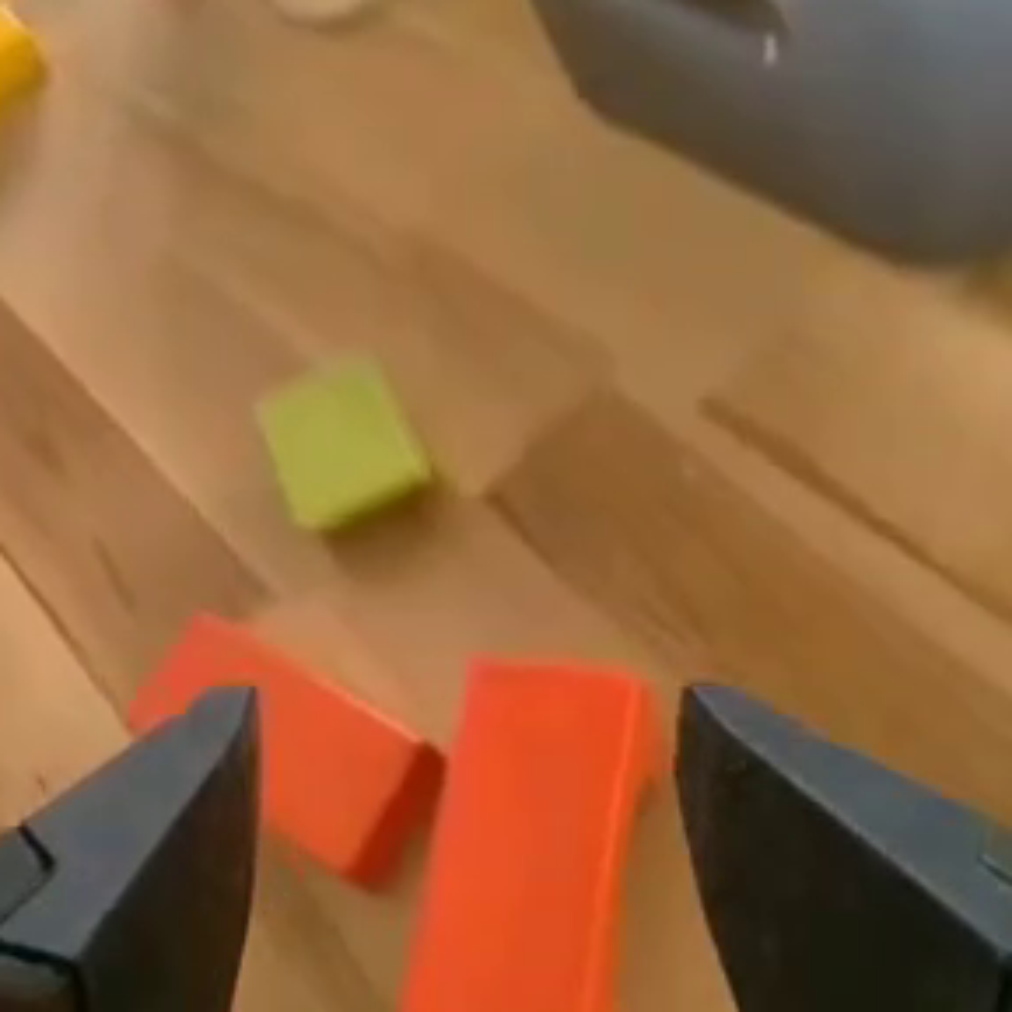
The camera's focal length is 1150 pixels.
hey, in this photo is the red block @ (551, 761) on the left or right side of the grey bin @ (901, 57)?
left
Taking the red block @ (551, 761) as the fixed target, in which direction, right or left, must the light green block @ (348, 456) travel within the frame?
right
With an aperture of 1 cm, is the gripper too narrow for the light green block @ (348, 456)? Reply YES or NO.
YES
Relative to the photo, should the grey bin @ (901, 57) be pushed down or up so it arrives at the red block @ (551, 761)?
down
When the light green block @ (348, 456) is moved to the red block @ (551, 761), is the motion up or down in the image?
down
